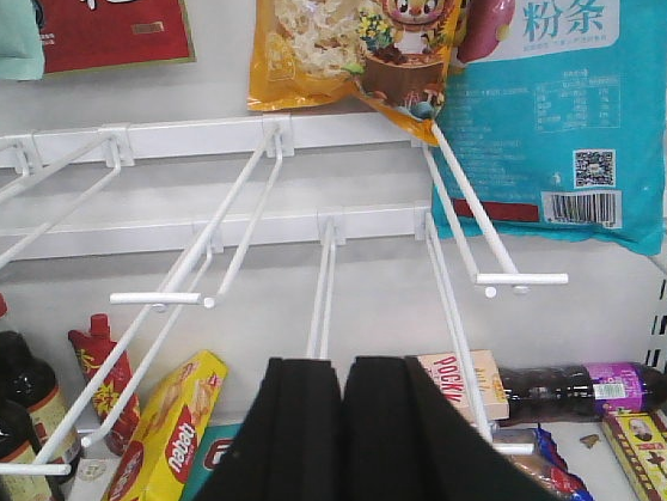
Q1. Give the depth of the point at (373, 404) relative to the camera. Tell me briefly.
A1. Approximately 101 mm.

Q2. Depth of the point at (173, 439) from the viewer? Tell me briefly.
A2. 569 mm.

Q3. How far does the point at (246, 404) sit from the point at (101, 358)? Tell me briefly.
A3. Estimated: 183 mm.

Q4. From the point at (110, 282), how far is the point at (456, 112)? Tell me briefly.
A4. About 407 mm.

Q5. Which one's further back, the point at (110, 282) or the point at (456, 112)? Tell me briefly.
A5. The point at (110, 282).

Q6. How far does the point at (75, 383) lie from the point of view of this shot? Tell me briefly.
A6. I'd estimate 706 mm.

